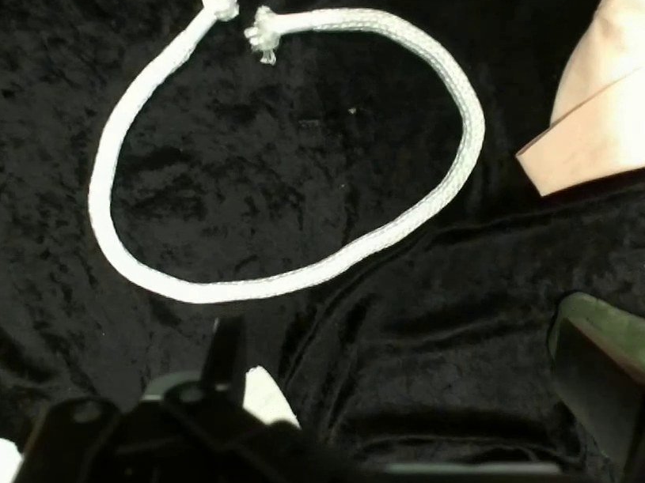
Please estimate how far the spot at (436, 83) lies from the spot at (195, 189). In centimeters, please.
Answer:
Roughly 17.4 centimeters.
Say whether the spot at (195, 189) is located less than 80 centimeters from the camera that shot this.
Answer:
yes
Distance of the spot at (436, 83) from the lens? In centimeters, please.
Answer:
Looks like 38.7 centimeters.
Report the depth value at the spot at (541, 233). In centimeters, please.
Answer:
39.7 centimeters or so.
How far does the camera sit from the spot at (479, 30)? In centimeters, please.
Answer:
About 38.4 centimeters.
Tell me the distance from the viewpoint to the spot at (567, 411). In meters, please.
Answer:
Estimated at 0.413 meters.
